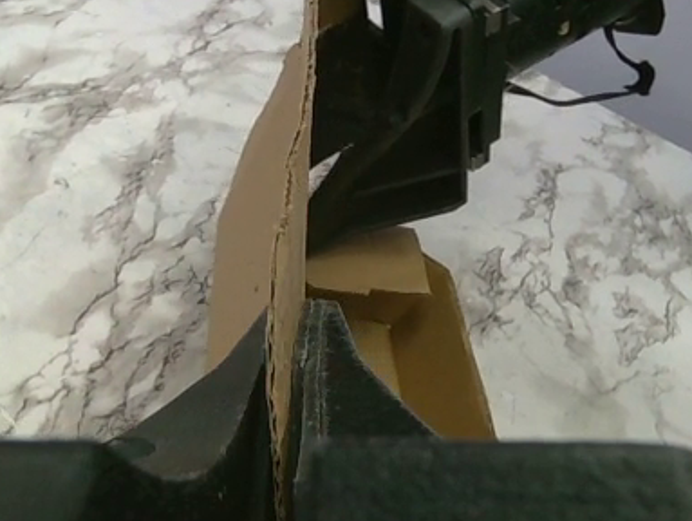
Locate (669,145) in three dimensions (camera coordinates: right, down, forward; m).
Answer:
(0.297, -0.106, 0.649)

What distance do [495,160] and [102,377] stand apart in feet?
1.119

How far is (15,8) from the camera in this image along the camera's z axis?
483 mm

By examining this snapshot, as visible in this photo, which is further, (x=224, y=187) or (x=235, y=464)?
(x=224, y=187)

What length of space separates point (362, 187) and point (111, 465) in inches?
10.21

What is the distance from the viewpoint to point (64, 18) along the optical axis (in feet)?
1.613

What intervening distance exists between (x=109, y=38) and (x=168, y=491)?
0.504 metres

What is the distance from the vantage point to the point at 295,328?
0.402 feet

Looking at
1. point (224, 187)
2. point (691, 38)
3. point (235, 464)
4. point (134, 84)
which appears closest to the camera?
point (235, 464)

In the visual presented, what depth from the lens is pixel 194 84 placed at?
482 mm

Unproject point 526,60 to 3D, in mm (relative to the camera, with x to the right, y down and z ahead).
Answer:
(76, -84, 294)

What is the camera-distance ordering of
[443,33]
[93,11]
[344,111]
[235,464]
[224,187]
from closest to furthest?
1. [235,464]
2. [443,33]
3. [344,111]
4. [224,187]
5. [93,11]

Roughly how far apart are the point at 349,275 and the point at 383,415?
0.224m

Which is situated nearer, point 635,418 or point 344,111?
point 344,111

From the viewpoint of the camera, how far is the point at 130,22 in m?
0.516

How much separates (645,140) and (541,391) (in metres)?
0.365

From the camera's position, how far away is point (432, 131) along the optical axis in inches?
11.18

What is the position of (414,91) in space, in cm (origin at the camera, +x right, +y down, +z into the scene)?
(2.5, -6.1, 25.4)

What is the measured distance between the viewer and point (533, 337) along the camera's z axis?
40.0cm

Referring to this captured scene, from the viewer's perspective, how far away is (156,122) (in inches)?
17.21

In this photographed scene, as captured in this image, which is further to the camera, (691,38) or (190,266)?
(691,38)

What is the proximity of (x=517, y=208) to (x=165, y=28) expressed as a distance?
0.961ft

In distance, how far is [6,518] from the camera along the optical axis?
0.104 feet
